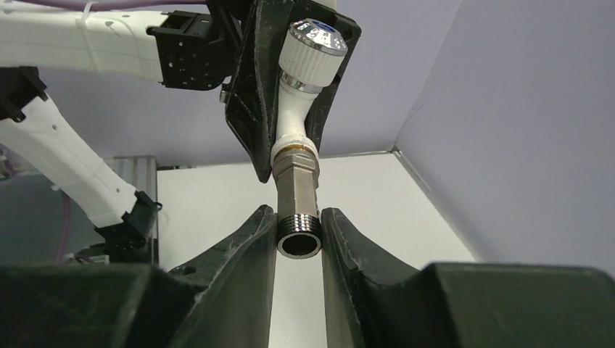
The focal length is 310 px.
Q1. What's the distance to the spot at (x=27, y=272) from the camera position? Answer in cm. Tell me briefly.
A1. The camera is separated from the spot at (x=27, y=272) by 3.3 centimetres.

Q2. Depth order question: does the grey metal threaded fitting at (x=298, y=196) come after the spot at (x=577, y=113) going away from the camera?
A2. No

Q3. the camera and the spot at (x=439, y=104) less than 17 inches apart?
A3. No

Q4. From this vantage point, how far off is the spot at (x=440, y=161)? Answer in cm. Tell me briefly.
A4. In this image, the depth of the spot at (x=440, y=161) is roughly 87.5 centimetres.

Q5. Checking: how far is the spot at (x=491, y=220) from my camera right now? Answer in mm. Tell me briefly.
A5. The spot at (x=491, y=220) sits 745 millimetres from the camera.

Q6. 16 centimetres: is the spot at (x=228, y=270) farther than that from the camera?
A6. No

